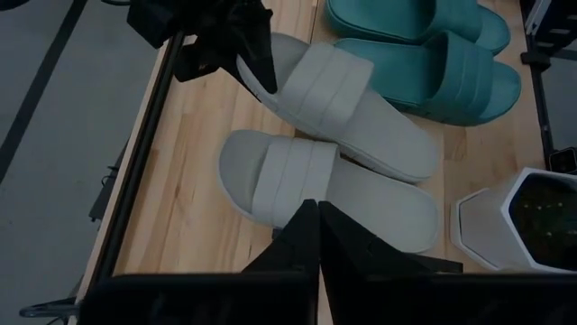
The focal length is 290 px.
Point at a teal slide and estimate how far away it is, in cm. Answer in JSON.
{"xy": [439, 78], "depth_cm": 36.3}
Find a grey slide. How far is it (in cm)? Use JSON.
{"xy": [279, 171], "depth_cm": 30.1}
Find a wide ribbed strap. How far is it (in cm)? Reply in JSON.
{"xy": [299, 158], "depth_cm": 30.3}
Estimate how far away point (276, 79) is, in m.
0.30
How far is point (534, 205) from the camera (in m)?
0.37
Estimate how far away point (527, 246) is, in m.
0.37
